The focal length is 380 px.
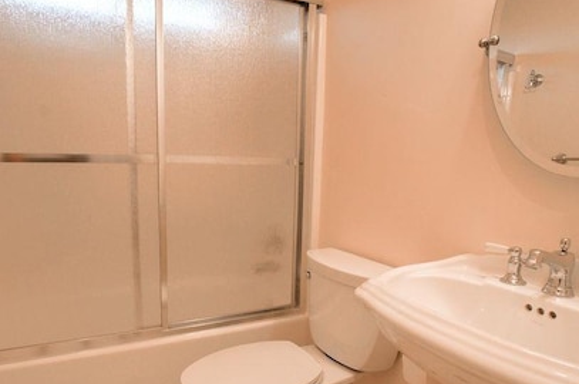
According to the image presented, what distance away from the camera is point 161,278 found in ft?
5.06

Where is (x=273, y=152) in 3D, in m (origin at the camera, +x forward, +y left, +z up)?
(1.74, 0.07, 0.17)

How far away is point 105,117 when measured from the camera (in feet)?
4.69

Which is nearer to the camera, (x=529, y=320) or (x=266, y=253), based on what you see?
(x=529, y=320)

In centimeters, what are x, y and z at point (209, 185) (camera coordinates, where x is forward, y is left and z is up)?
(162, 34, 2)

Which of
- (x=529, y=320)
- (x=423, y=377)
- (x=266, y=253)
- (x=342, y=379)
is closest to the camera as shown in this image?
(x=529, y=320)

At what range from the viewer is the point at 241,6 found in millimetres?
1638

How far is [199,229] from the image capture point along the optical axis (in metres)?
1.62

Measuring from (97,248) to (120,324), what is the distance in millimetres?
320

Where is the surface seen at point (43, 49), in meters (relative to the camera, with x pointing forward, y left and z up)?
(1.33, 0.84, 0.48)

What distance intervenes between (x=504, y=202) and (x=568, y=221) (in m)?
0.16

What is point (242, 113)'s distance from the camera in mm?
1670

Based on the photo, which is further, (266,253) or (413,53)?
(266,253)

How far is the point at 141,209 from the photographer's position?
1500 mm

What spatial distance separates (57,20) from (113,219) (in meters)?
0.71

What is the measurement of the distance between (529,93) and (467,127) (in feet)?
0.57

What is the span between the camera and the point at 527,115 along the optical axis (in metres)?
0.97

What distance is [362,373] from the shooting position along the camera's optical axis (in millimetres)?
1331

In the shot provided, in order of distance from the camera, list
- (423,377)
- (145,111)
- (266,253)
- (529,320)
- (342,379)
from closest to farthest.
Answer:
(529,320) < (423,377) < (342,379) < (145,111) < (266,253)

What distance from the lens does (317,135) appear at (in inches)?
69.2

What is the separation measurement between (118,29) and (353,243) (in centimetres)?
119

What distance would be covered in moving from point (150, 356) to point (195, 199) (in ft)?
2.15

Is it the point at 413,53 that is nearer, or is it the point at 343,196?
the point at 413,53
